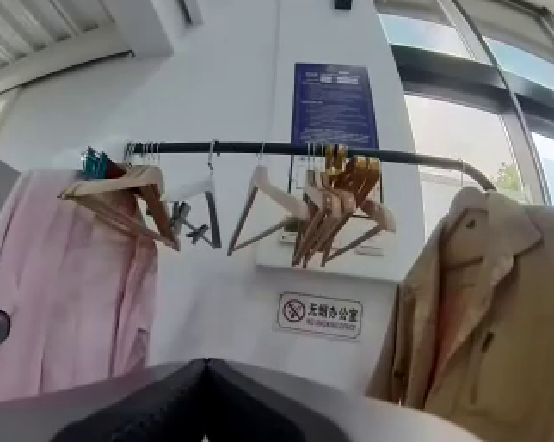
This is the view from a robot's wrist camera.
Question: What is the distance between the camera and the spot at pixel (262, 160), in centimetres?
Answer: 89.4 centimetres

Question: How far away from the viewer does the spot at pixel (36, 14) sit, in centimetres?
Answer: 95.2 centimetres

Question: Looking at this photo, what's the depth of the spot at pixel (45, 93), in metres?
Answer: 1.152 metres

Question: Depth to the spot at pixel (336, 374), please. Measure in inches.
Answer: 27.9 inches

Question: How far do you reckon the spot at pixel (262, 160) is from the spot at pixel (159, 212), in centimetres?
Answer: 41.9 centimetres

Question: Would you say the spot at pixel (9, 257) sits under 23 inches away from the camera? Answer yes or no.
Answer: yes

